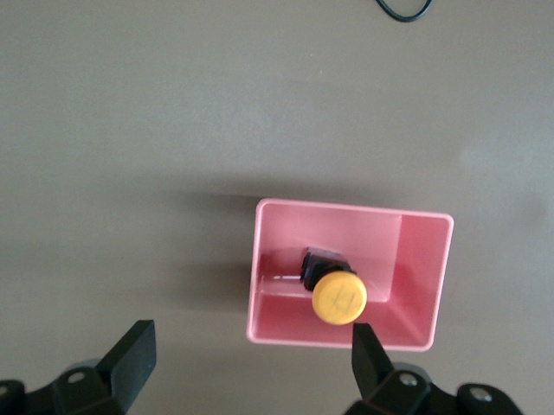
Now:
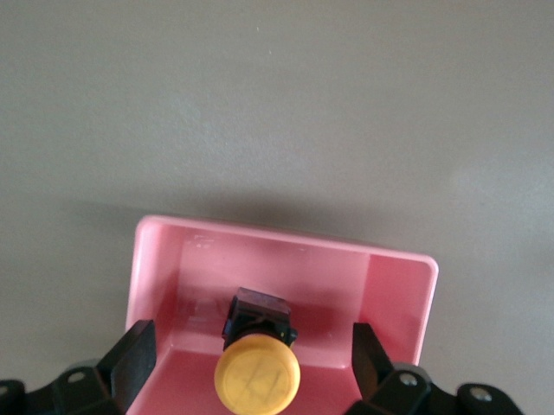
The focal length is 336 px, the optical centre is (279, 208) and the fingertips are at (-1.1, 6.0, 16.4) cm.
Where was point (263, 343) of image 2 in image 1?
[342, 275]
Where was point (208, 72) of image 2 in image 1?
[275, 90]
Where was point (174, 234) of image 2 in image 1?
[270, 211]
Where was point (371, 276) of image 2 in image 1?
[403, 232]
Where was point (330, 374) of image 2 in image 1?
[375, 306]
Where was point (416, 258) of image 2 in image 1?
[437, 215]
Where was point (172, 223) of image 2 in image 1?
[273, 202]
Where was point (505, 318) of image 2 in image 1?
[503, 259]
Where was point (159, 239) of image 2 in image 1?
[263, 215]
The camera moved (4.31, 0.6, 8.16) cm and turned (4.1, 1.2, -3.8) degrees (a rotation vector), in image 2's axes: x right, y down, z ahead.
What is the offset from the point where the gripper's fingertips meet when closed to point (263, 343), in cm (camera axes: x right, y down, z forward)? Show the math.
Match in image 1: (342, 275)
Lens distortion: small
With the camera's turn undone = (342, 275) rotated by (-4.1, -1.2, 3.8) degrees = (330, 304)
Parallax in x = 330 - 263 = 67 px
Pixels from centre = 330 - 279 = 51 px
Depth = (focal length × move right - pixels from centre × move ahead) / parallax = (336 × 4.31 - 51 × 8.16) / 67 = (1448.16 - 416.16) / 67 = 1032 / 67 = 15.4 cm
Right of the camera = (x - centre x) × depth / focal length = (263 - 279) × 15.4 / 336 = -0.7 cm
Down from the camera = (y - centre y) × depth / focal length = (343 - 208) × 15.4 / 336 = 6.2 cm
From the fingertips = (right, down, depth) - fingertips = (-0.7, 6.2, 15.4) - (-1.1, 6.0, 16.4) = (0.4, 0.2, -1.0) cm
Between the fingers? yes
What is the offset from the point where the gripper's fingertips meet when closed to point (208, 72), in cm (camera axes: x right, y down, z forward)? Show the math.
Match in image 1: (275, 90)
Lens distortion: small
With the camera's turn undone = (275, 90) rotated by (-4.1, -1.2, 3.8) degrees = (275, 116)
Parallax in x = 275 - 208 = 67 px
Pixels from centre = 275 - 279 = -4 px
Depth = (focal length × move right - pixels from centre × move ahead) / parallax = (336 × 4.31 - (-4) × 8.16) / 67 = (1448.16 - (-32.64)) / 67 = 1480.8 / 67 = 22.1 cm
Right of the camera ≈ -4.7 cm
Down from the camera ≈ -9.1 cm
From the fingertips = (right, down, depth) - fingertips = (-4.7, -9.1, 22.1) - (-1.1, 6.0, 16.4) = (-3.6, -15.1, 5.7) cm
Between the fingers? no
